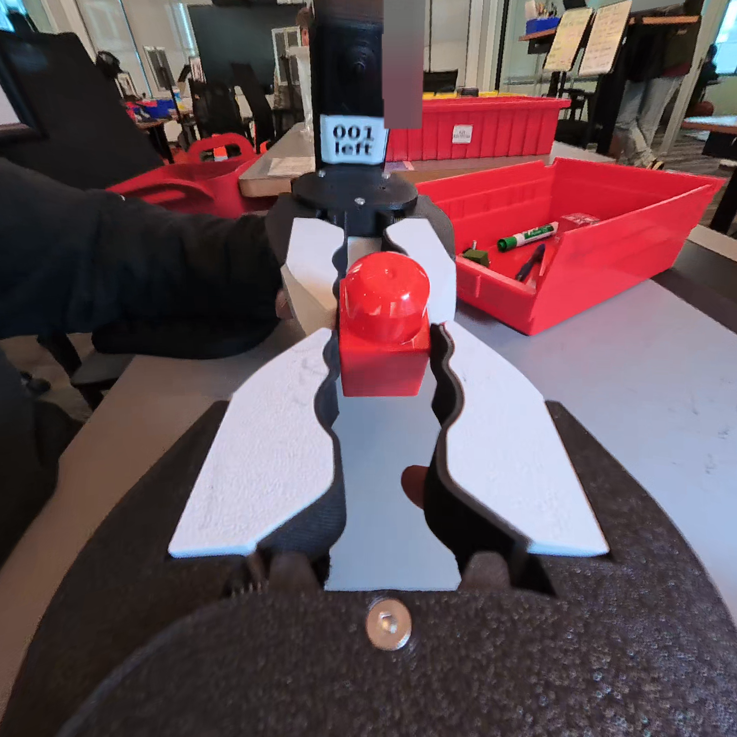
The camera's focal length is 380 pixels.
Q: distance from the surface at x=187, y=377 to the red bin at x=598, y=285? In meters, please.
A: 0.39 meters
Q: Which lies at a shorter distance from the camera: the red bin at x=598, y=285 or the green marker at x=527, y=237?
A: The red bin
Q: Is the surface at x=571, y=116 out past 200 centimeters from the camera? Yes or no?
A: Yes
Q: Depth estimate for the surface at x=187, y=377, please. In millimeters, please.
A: 337 millimeters
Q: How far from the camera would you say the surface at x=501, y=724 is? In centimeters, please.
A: 4 centimeters
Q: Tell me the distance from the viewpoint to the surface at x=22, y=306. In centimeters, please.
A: 33 centimeters
